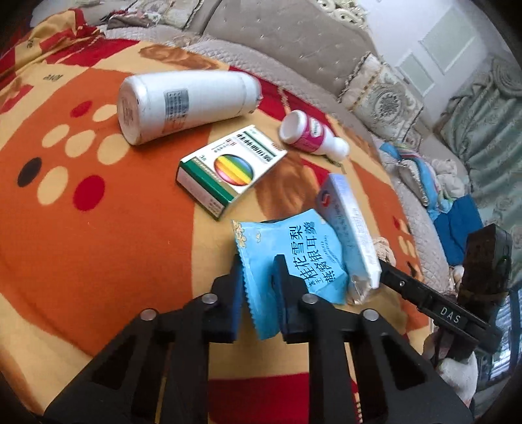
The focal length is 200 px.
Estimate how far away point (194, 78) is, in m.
0.15
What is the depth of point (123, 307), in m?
0.09
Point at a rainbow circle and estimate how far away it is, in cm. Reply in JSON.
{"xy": [228, 170], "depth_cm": 15.1}
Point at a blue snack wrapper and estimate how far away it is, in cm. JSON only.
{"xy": [293, 257], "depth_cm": 13.3}
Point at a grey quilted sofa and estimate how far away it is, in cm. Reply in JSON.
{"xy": [293, 42], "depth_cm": 98.8}
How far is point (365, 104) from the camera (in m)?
1.13
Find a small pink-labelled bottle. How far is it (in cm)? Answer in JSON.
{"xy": [310, 135], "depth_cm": 24.1}
